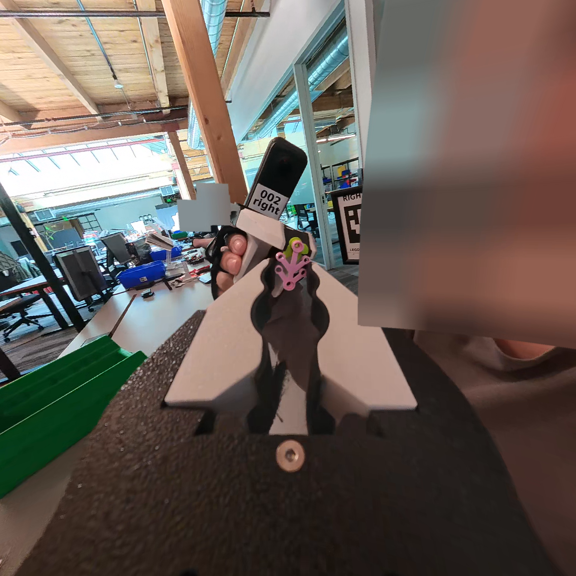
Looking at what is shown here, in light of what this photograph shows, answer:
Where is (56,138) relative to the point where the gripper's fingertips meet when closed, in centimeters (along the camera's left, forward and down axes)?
(433.4, 437.9, -278.9)

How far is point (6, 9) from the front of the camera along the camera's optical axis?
2.22 m

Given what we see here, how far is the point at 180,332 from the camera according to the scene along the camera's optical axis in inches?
3.33

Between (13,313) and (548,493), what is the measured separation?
5.60 m

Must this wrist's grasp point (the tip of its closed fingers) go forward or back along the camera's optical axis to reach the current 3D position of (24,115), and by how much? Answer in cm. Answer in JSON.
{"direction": "forward", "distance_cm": 410.6}

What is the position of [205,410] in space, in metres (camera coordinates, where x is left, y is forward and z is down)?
(0.021, 0.062, 0.032)

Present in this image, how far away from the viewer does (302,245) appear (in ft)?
0.46

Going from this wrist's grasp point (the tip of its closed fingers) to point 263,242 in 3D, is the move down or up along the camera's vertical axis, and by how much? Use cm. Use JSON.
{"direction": "up", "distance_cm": 1.9}

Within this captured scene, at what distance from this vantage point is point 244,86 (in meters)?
4.01

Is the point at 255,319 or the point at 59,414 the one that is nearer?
the point at 255,319

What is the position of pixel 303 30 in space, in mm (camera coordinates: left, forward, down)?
(-148, 2322, -2475)

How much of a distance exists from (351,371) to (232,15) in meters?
3.94

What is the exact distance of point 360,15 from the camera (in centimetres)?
168.2

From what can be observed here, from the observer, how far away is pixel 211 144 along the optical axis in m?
1.53

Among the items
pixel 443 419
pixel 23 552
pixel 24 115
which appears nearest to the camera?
pixel 443 419

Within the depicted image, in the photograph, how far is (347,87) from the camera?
4834mm

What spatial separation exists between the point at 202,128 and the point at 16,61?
12.939ft

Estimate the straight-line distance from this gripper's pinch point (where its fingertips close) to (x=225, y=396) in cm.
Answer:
9.9

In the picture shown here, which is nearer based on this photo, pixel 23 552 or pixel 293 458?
pixel 293 458

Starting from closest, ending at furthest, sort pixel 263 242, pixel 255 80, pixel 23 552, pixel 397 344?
pixel 397 344 → pixel 263 242 → pixel 23 552 → pixel 255 80

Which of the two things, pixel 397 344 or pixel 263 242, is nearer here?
pixel 397 344

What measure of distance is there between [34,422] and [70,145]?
21.015 ft

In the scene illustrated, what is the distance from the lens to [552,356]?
0.690 ft

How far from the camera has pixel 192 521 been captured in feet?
0.14

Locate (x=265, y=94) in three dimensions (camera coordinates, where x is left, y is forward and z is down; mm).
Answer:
(326, 3481, -2781)

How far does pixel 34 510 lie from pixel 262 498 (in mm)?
572

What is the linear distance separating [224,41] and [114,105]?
104.66 inches
